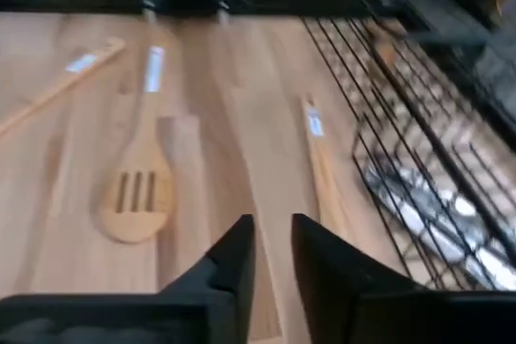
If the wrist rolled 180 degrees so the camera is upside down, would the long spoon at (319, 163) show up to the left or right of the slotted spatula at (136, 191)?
left

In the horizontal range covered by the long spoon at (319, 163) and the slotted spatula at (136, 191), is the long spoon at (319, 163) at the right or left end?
right

